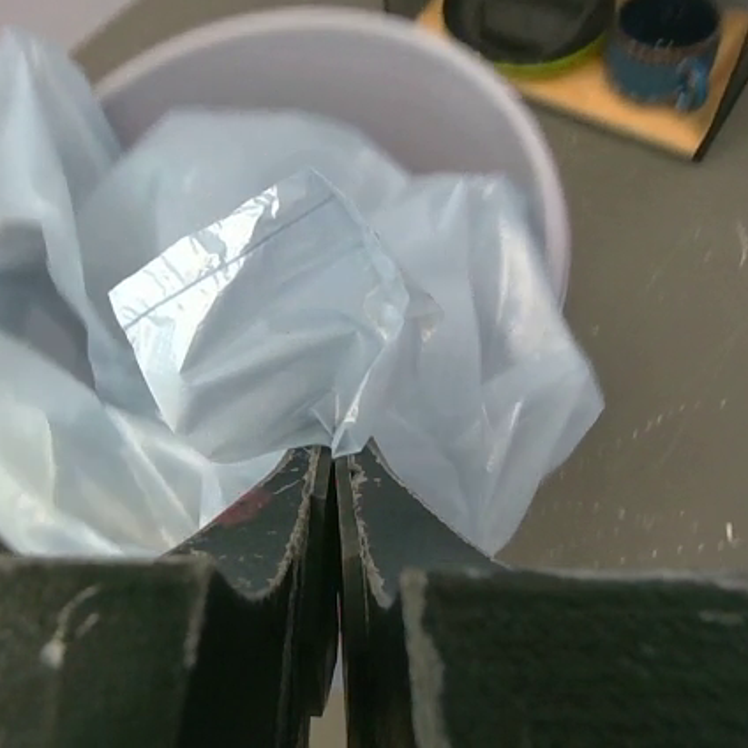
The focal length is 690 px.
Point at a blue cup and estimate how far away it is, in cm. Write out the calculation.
Position in the image: (664, 41)
Opposite edges: (612, 35), (716, 56)
Apparent size = sqrt((716 - 612)**2 + (56 - 35)**2) = 106 px
Real size ~ 7.8 cm
Depth = focal length * real size / apparent size = 690 * 7.8 / 106 = 50.8 cm
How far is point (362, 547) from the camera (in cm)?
7.8
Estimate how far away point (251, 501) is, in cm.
9.3
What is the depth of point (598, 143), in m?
0.582
